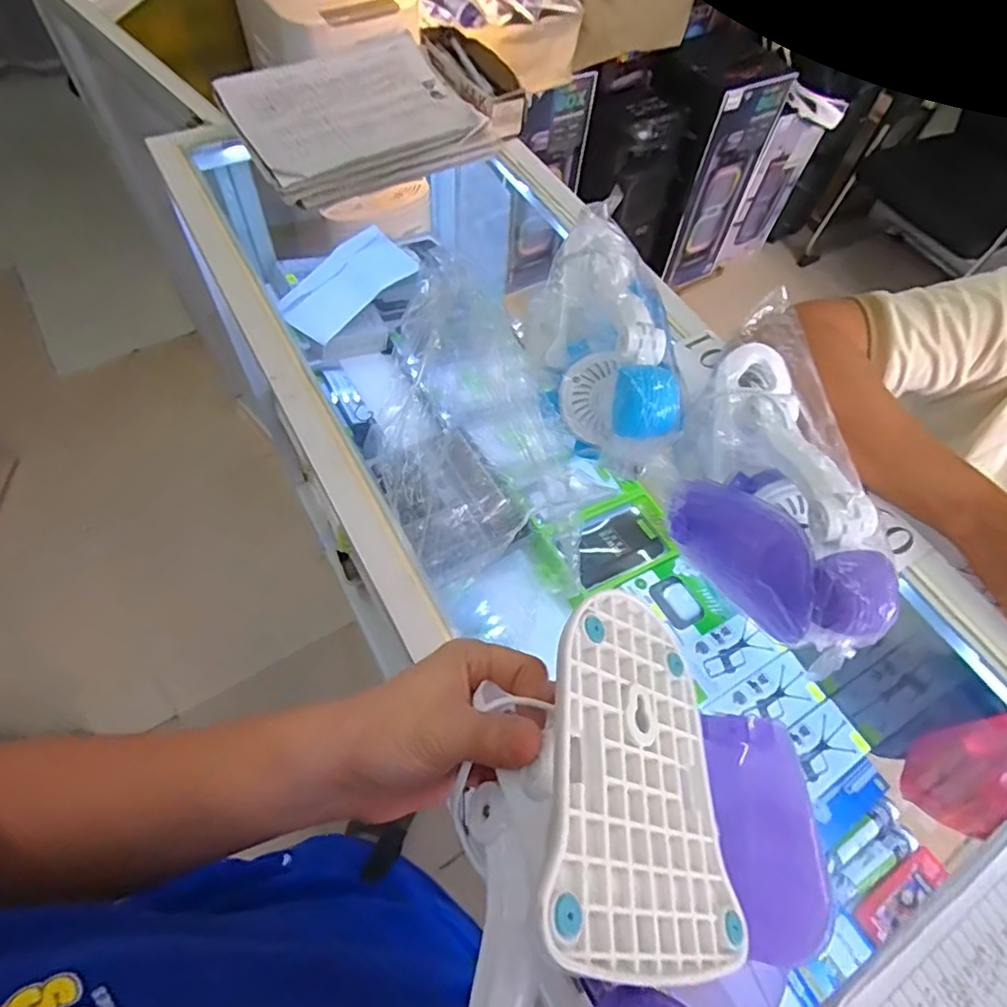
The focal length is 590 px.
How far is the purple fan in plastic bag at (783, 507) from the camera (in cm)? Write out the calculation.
Endpoints: (713, 368), (837, 669)
Real span ≈ 22.9 cm
Apparent span = √((837 - 713)² + (669 - 368)²) = 326 px
Depth = focal length × real span / apparent span = 590 × 22.9 / 326 = 41.4 cm
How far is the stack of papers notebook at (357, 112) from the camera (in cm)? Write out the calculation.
Endpoints: (213, 84), (501, 142)
Real span ≈ 33.8 cm
Apparent span = √((501 - 213)² + (142 - 84)²) = 294 px
Depth = focal length × real span / apparent span = 590 × 33.8 / 294 = 67.8 cm
